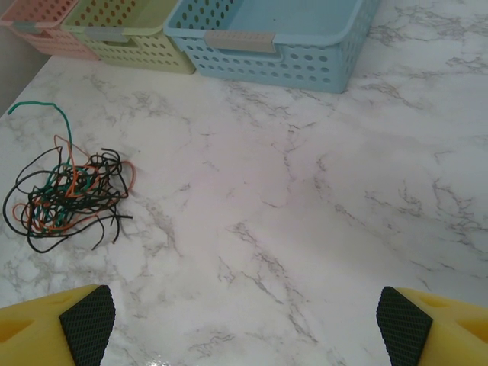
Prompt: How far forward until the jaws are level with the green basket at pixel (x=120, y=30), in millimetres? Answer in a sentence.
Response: Measured along the approach axis, the fingertips are short of the green basket at pixel (x=120, y=30) by 352 mm.

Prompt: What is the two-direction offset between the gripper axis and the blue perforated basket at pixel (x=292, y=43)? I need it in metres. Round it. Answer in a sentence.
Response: Aligning the claw with the blue perforated basket at pixel (x=292, y=43) in the end effector's frame takes 0.04 m right and 0.07 m up.

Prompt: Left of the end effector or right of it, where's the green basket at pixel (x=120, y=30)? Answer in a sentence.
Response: To reach the green basket at pixel (x=120, y=30), the hand has to go left.

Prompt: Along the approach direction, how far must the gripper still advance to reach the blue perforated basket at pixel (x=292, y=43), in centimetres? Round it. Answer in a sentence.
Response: Only counting the approach direction, the blue perforated basket at pixel (x=292, y=43) is forward of the fingertip plane by 23 cm.

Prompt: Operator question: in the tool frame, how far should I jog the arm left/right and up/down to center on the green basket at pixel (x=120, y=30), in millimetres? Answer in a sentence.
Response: In the gripper frame, pointing the fingers straight at the green basket at pixel (x=120, y=30) calls for a shift of 158 mm left and 84 mm up.

